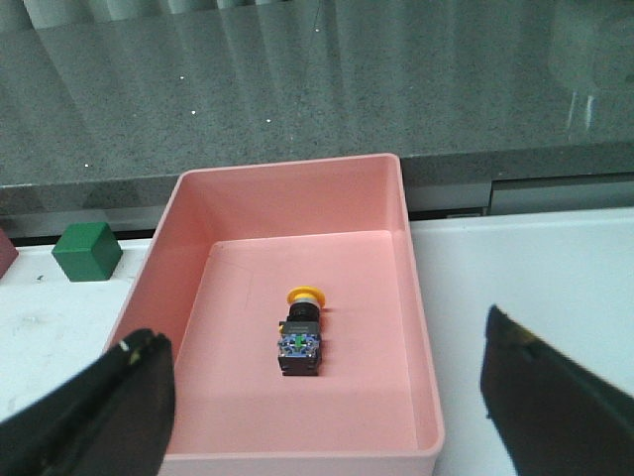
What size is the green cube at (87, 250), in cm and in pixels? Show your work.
Physical size ~ 6.7 cm
Edges: (86, 224), (89, 281)
Size in the image = sqrt((89 - 86)**2 + (281 - 224)**2) = 57 px
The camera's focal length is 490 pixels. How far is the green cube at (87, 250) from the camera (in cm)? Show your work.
Depth = focal length * physical size / size in the image = 490 * 6.7 / 57 = 57.6 cm
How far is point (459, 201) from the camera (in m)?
0.577
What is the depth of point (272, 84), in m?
0.716
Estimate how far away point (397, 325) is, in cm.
46.9
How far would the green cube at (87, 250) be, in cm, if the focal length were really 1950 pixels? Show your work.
Depth = focal length * physical size / size in the image = 1950 * 6.7 / 57 = 229.2 cm
